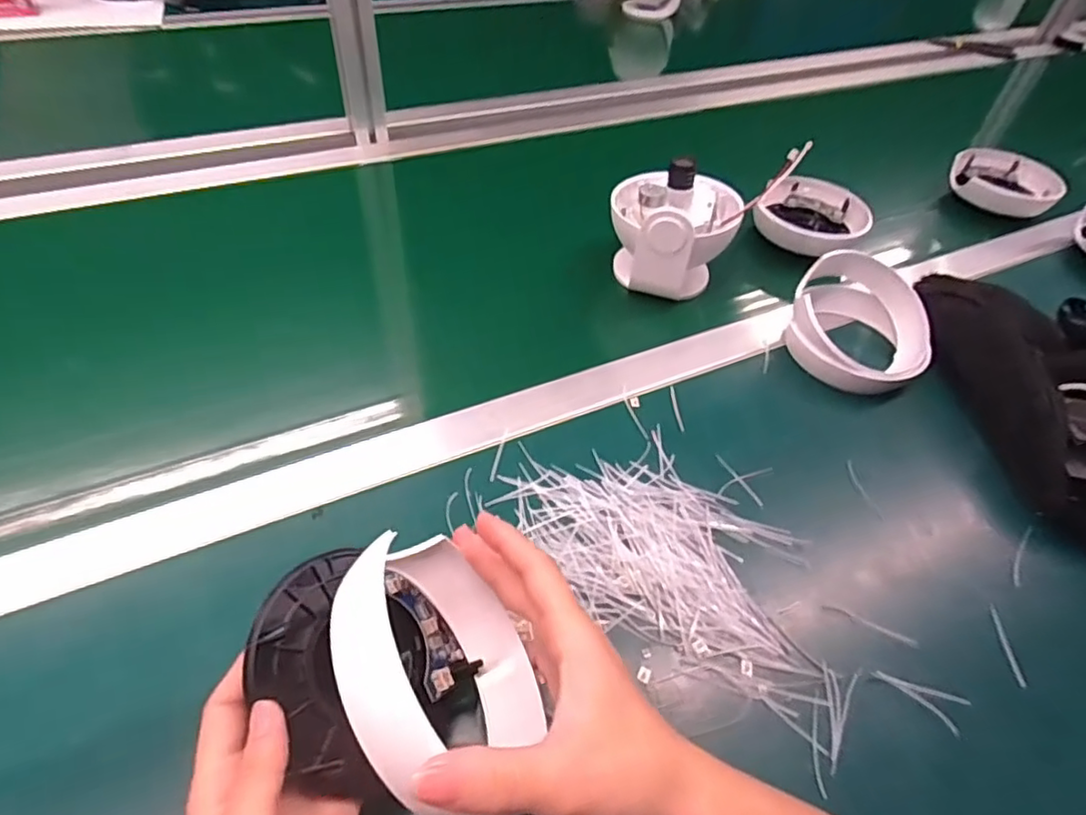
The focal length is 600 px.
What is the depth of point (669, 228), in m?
0.500
